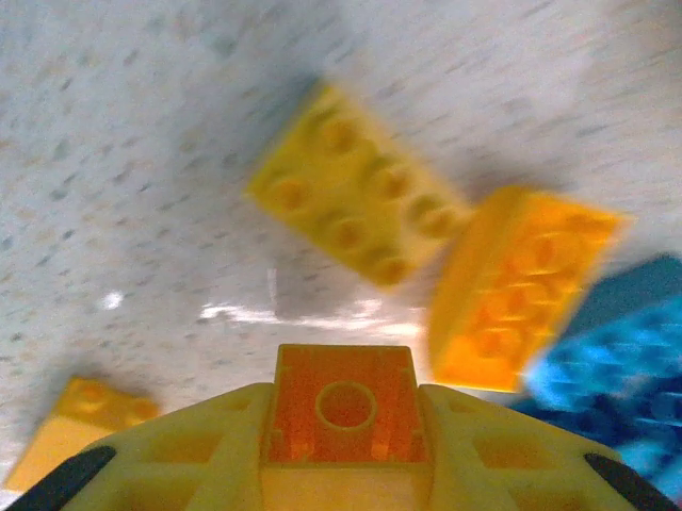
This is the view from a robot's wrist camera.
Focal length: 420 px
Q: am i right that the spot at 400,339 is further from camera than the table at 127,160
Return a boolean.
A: True
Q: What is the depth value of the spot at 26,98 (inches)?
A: 3.7 in.
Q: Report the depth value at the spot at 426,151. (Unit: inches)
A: 4.5 in.
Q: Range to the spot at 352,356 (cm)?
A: 9.4 cm.
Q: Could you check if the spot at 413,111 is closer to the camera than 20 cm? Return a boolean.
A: True
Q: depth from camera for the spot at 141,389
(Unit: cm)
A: 13.8 cm.
